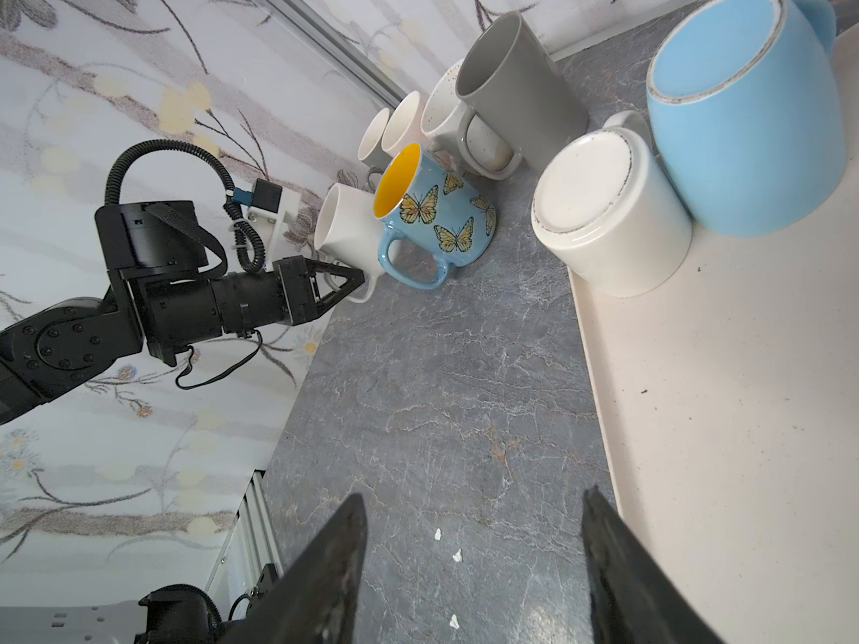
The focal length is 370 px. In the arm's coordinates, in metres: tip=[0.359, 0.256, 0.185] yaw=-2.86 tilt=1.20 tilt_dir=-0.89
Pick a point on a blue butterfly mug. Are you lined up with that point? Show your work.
Blue butterfly mug: pixel (432, 210)
Spot straight below the gripper: (695, 542)
Gap right in the image ≈ -0.137 m
Gap up in the image ≈ 0.268 m
Image right, in the arm's axes = (cos(yaw), sin(yaw)) = (cos(-2.86), sin(-2.86)) = (-0.961, -0.278)
Image up, in the arm's axes = (-sin(yaw), cos(yaw)) = (0.278, -0.961)
Move = gap right * image right + gap up * image up = -0.137 * (-0.961, -0.278) + 0.268 * (0.278, -0.961) = (0.206, -0.219) m
Goal = tip + move = (0.359, 0.256) + (0.206, -0.219) = (0.565, 0.037) m
Distance to move = sqrt(0.206^2 + (-0.219)^2) = 0.301 m
Lined up (within 0.02 m)? 0.301 >= 0.02, so no
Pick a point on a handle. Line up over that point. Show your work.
Handle: pixel (827, 24)
Spot straight below the gripper: (695, 542)
Gap right in the image ≈ 0.142 m
Gap up in the image ≈ 0.202 m
Image right, in the arm's axes = (cos(yaw), sin(yaw)) = (cos(-2.86), sin(-2.86)) = (-0.961, -0.278)
Image up, in the arm's axes = (-sin(yaw), cos(yaw)) = (0.278, -0.961)
Move = gap right * image right + gap up * image up = 0.142 * (-0.961, -0.278) + 0.202 * (0.278, -0.961) = (-0.080, -0.234) m
Goal = tip + move = (0.359, 0.256) + (-0.080, -0.234) = (0.279, 0.022) m
Distance to move = sqrt((-0.080)^2 + (-0.234)^2) = 0.247 m
Already lined up (within 0.02 m)? 0.247 >= 0.02, so no
